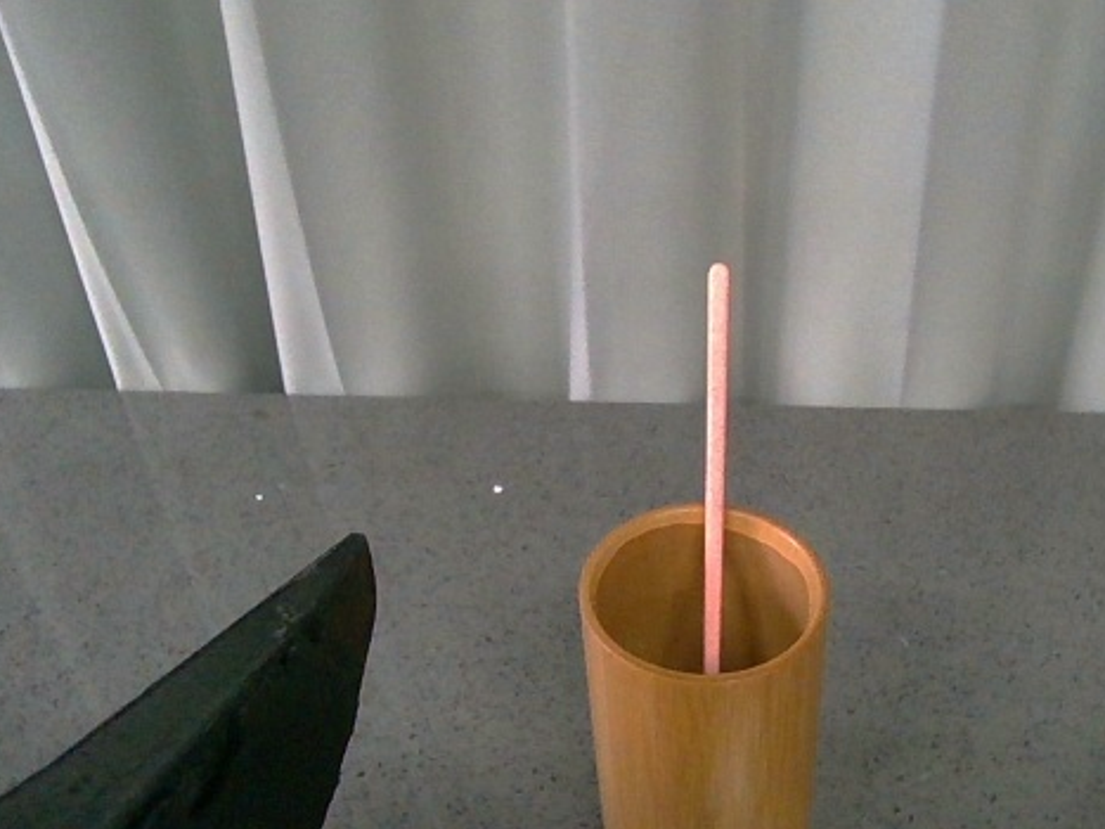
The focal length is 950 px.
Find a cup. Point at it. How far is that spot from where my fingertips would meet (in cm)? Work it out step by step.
Where the fingertips would meet: pixel (740, 563), depth ≈ 10.0 cm
Cup: pixel (703, 754), depth ≈ 29.6 cm
Ahead = object depth − fingertip depth = 29.6 − 10.0 = 19.6 cm
Right of the fingertips ≈ 0.4 cm
Down from the fingertips ≈ 10.5 cm
Distance = √(ahead² + right² + down²) = √(19.6² + 0.4² + 10.5²) = 22.2 cm
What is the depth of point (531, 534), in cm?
53.7
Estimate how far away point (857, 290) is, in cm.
60.0
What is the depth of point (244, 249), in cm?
64.6
